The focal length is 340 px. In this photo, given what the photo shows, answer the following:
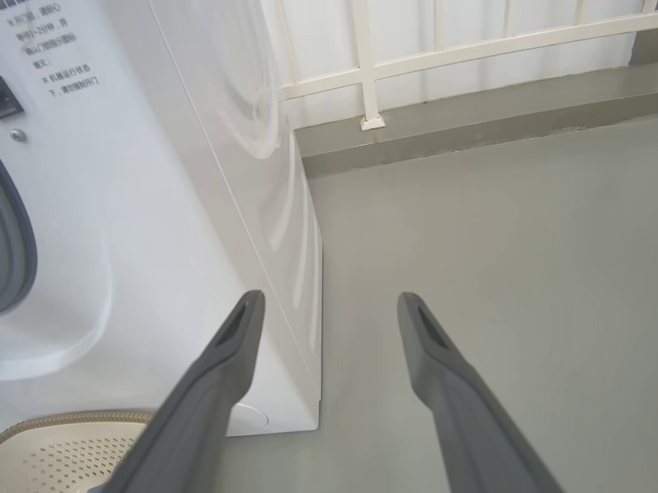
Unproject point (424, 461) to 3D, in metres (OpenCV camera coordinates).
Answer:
(0.108, 0.242, 0.374)

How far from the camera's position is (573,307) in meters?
0.486

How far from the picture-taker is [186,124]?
20.0cm

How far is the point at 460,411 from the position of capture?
65 mm

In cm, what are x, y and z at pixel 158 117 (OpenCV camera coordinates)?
(-9.1, -6.9, 17.4)

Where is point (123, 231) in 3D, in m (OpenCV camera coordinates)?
(-0.135, -0.010, 0.213)

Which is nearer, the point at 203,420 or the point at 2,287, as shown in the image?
the point at 203,420

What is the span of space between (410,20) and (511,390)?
2.788ft

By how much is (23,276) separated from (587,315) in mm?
658

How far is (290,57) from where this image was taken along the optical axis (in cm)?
85.4

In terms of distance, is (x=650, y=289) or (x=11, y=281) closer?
(x=11, y=281)

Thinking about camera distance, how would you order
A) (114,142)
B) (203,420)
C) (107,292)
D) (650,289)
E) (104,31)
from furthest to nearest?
(650,289)
(107,292)
(114,142)
(104,31)
(203,420)

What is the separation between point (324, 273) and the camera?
652 millimetres

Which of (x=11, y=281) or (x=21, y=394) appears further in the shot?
(x=21, y=394)

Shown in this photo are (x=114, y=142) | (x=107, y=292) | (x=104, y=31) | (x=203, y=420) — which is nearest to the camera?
(x=203, y=420)

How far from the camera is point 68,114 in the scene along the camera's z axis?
0.167 metres

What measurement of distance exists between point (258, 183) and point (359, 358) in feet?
1.004

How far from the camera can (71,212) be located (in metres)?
0.224

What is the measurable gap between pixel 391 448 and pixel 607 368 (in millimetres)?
286

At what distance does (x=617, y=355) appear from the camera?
41.7 centimetres

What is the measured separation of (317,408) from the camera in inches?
16.58

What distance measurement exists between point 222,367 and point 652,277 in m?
0.658

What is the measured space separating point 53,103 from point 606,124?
45.80 inches
